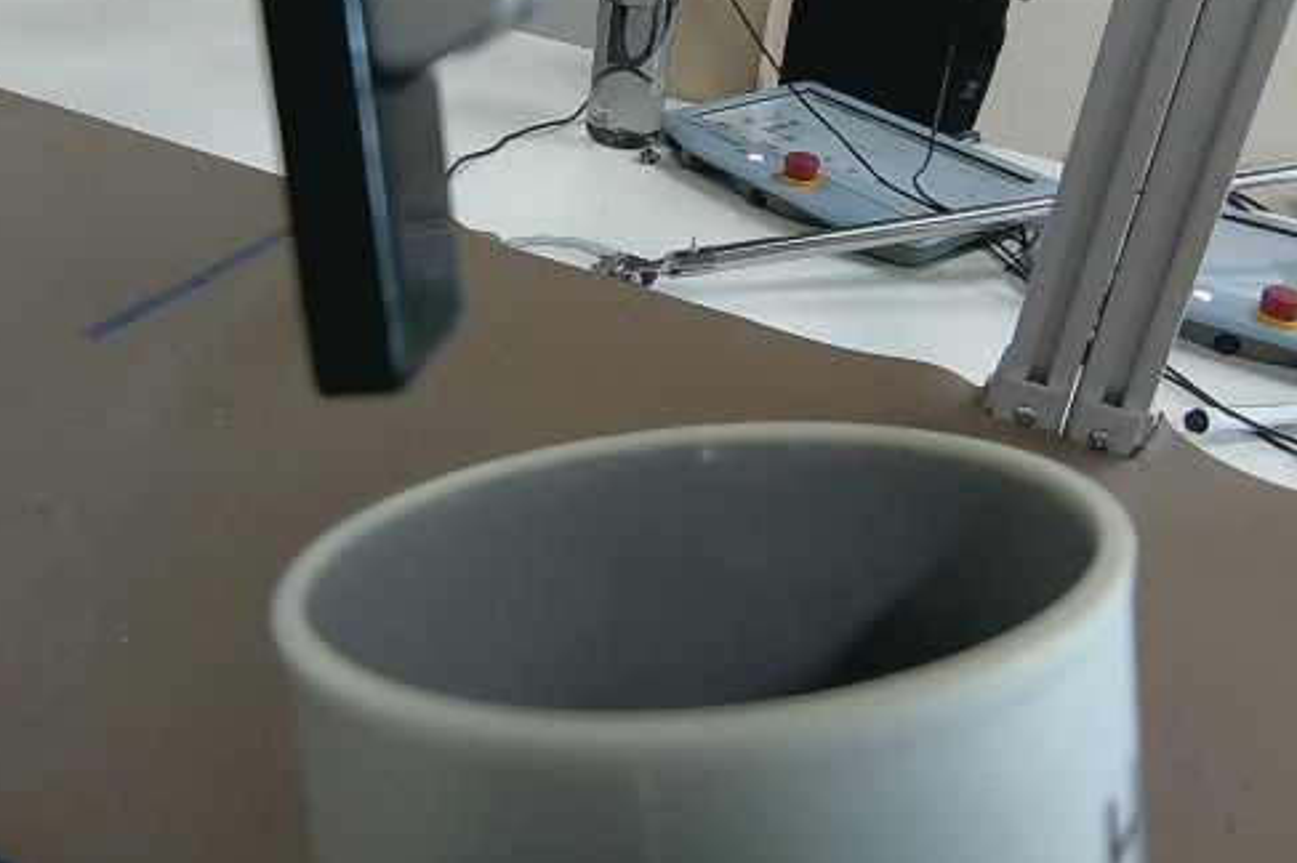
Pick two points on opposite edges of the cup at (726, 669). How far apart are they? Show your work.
Physical size ~ 8.1 cm
Endpoints: (286, 669), (1135, 669)
Apparent size = 1135 - 286 = 849 px
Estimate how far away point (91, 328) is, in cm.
55.0
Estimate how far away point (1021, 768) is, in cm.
9.0
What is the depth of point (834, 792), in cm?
7.7
